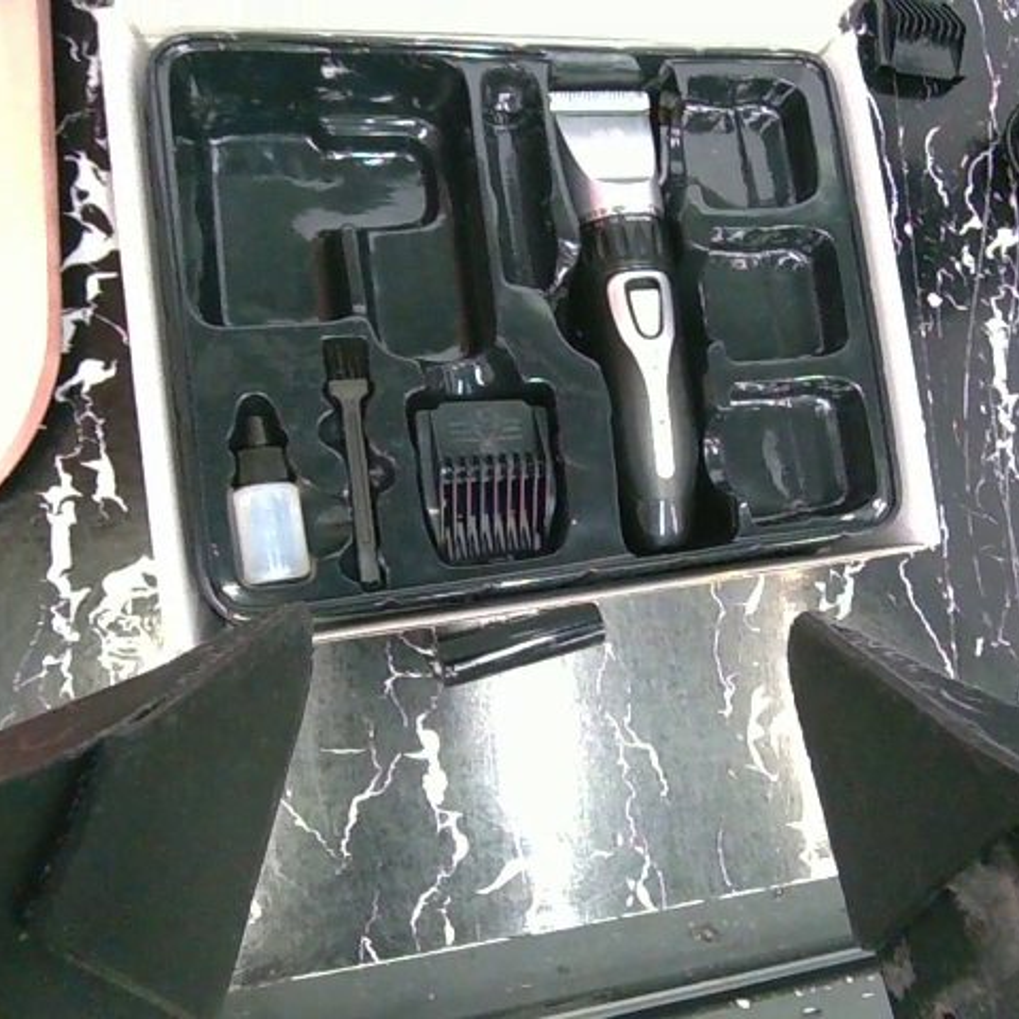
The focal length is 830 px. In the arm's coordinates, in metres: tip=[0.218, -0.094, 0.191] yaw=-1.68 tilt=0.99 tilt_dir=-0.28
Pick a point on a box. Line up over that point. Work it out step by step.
Box: at (761, 41)
Going straight down, the gripper lands at: (457, 616)
Gap right in the picture ≈ 0.113 m
Gap up in the picture ≈ 0.225 m
Picture right, in the arm's axes = (cos(yaw), sin(yaw)) = (cos(-1.68), sin(-1.68)) = (-0.109, -0.994)
Picture up, in the arm's axes = (-sin(yaw), cos(yaw)) = (0.994, -0.109)
Move = gap right · picture right + gap up · picture up = 0.113 · (-0.109, -0.994) + 0.225 · (0.994, -0.109) = (0.211, -0.137) m
Target = tip + move = (0.218, -0.094) + (0.211, -0.137) = (0.429, -0.231) m
Distance to move = √(0.211² + (-0.137)²) = 0.252 m
Lined up before the move (within 0.02 m)? 0.252 ≥ 0.02, so no
